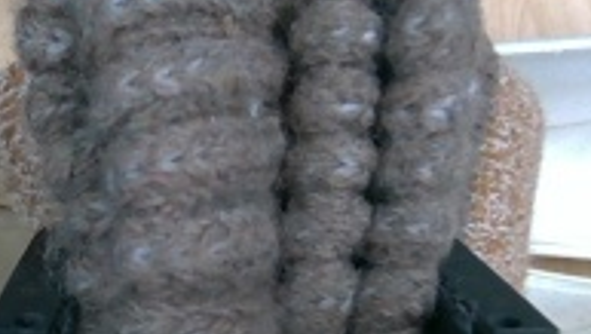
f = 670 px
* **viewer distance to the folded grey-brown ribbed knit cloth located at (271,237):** 74 mm.
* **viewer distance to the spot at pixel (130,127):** 69 mm.
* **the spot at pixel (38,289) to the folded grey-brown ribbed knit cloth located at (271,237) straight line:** 29 mm.
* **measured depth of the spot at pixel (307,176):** 79 mm.
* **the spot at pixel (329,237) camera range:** 79 mm.
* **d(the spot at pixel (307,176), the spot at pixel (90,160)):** 25 mm.
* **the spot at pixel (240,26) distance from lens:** 77 mm.
